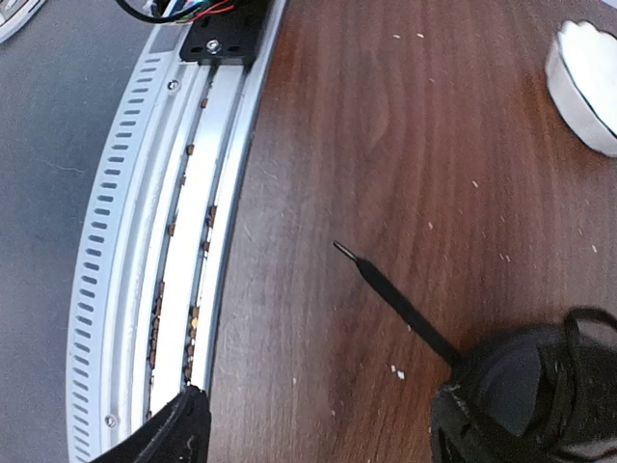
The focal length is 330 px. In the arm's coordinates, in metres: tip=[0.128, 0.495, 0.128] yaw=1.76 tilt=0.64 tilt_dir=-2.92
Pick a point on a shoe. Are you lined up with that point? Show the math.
Shoe: at (540, 395)
Where the gripper would land if lowered vertically: (323, 353)
Gap right in the picture ≈ 0.132 m
Gap up in the picture ≈ -0.033 m
Picture right, in the arm's axes = (cos(yaw), sin(yaw)) = (cos(1.76), sin(1.76)) = (-0.188, 0.982)
Picture up, in the arm's axes = (-sin(yaw), cos(yaw)) = (-0.982, -0.188)
Move = gap right × picture right + gap up × picture up = 0.132 × (-0.188, 0.982) + (-0.033) × (-0.982, -0.188) = (0.008, 0.136) m
Goal = tip + move = (0.128, 0.495) + (0.008, 0.136) = (0.136, 0.631) m
Length of the move = √(0.008² + 0.136²) = 0.136 m
Lined up (within 0.02 m)? 0.136 ≥ 0.02, so no
